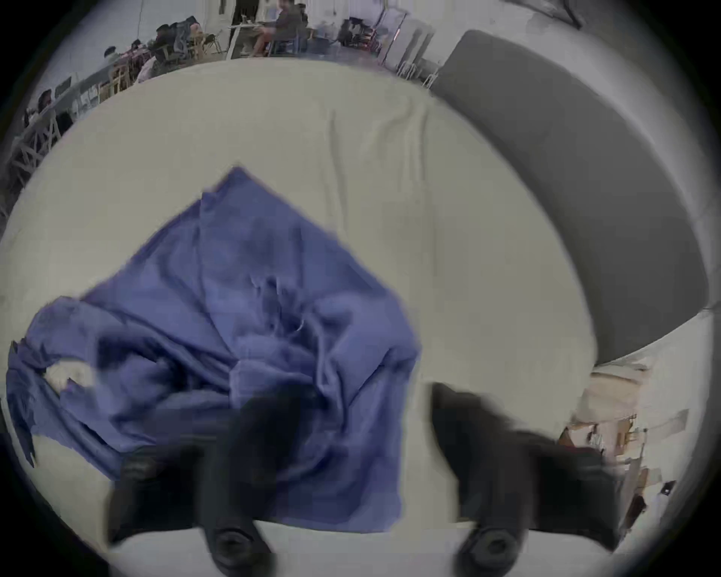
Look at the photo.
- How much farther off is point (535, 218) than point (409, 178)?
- 16.6 cm.
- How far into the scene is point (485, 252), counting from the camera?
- 27.3 cm.
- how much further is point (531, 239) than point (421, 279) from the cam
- 16.1 cm.
